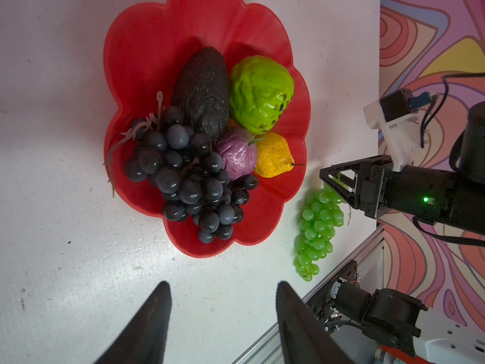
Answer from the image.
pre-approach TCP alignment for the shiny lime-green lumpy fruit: 4.3 cm right and 7.7 cm up
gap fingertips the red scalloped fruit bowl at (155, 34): 18.9 cm
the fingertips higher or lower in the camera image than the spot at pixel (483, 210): lower
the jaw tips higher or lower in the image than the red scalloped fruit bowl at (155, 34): lower
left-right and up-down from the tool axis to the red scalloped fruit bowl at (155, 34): 5.4 cm left and 11.2 cm up
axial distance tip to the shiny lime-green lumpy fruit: 16.2 cm
